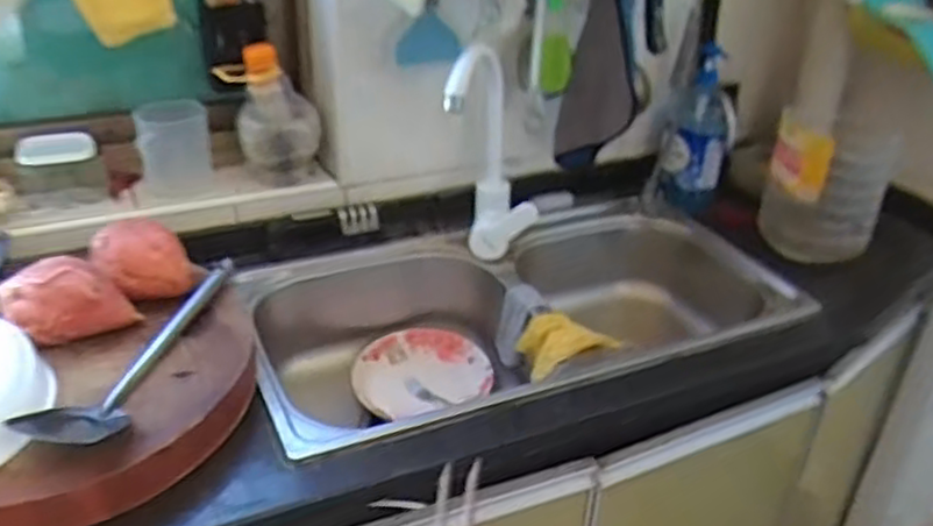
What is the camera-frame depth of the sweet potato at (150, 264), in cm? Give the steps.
Edges: (88, 259), (189, 259)
Real size across the line of sight ≈ 11.5 cm
Size in the image = 189 − 88 = 101 px
Focal length ≈ 820 px
Depth = focal length × real size ÷ size in the image = 820 × 11.5 ÷ 101 = 93.4 cm
